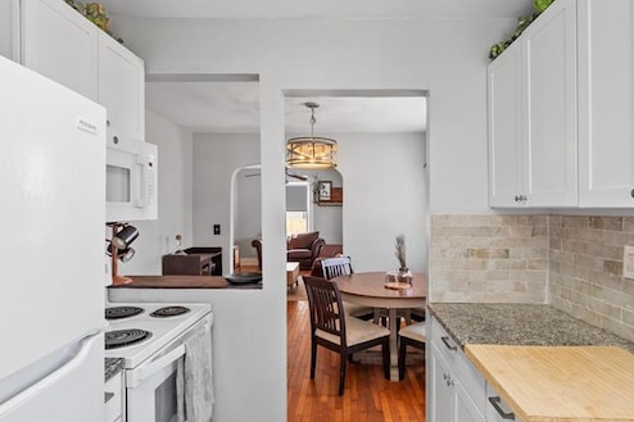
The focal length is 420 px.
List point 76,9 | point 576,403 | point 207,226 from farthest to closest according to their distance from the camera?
point 207,226 → point 76,9 → point 576,403

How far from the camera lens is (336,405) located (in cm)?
293

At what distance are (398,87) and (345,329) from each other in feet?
6.00

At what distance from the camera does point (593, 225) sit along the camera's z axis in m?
1.76

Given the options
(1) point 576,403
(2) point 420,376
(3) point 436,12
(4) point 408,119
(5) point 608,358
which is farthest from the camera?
(4) point 408,119

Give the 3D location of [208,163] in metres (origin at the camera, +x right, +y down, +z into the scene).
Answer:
(-1.57, -0.69, 6.19)

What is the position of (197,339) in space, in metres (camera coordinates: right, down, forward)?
(-0.55, 0.59, 1.94)

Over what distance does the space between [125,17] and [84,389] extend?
1.95 m

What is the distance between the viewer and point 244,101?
14.3 ft

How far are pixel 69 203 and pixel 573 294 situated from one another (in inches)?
79.8

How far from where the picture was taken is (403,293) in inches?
127

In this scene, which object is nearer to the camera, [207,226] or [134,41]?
[134,41]

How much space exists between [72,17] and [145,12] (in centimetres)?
63

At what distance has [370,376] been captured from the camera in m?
3.42

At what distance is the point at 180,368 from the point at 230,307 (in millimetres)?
464

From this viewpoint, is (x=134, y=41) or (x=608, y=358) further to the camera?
(x=134, y=41)

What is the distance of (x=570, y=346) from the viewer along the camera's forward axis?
4.70 feet

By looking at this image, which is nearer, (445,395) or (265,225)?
(445,395)

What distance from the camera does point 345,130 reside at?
5.82m

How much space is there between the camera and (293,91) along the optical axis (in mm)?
2260

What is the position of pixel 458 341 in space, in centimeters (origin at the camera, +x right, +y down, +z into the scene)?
(55, 51, 156)

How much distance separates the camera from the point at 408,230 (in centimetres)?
606

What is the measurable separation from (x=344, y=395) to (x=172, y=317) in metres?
1.68
